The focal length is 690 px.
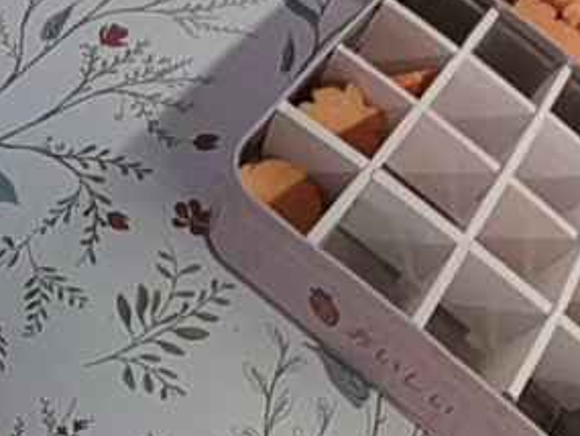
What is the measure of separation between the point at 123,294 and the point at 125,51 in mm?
124

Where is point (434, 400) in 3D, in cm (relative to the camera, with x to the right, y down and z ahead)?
(5.7, 6.9, 26.0)

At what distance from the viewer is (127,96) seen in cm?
31.2

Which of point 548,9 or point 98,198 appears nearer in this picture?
point 98,198

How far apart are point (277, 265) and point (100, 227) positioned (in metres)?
0.077

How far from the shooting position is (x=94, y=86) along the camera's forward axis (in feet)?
1.016

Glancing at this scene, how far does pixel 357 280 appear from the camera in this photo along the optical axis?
0.236 metres

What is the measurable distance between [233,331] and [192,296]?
2.2cm

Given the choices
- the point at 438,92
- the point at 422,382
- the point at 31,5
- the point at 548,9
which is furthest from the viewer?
the point at 548,9

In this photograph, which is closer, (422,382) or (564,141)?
(422,382)

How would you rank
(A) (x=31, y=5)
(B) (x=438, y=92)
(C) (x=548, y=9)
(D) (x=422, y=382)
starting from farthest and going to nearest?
(C) (x=548, y=9), (A) (x=31, y=5), (B) (x=438, y=92), (D) (x=422, y=382)

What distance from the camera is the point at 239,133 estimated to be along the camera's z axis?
12.55 inches

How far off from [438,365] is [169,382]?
102 millimetres

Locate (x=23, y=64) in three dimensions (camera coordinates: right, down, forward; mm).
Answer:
(-124, -75, 306)

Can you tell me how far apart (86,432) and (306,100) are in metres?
0.163

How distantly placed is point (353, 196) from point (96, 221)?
106mm

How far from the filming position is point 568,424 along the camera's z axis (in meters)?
0.279

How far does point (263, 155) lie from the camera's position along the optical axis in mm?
292

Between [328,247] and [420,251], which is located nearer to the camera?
[420,251]

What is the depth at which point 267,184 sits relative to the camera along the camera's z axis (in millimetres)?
278

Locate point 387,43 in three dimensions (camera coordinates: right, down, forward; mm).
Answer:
(49, -84, 331)

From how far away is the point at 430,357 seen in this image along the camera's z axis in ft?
0.788

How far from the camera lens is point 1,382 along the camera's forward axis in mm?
241
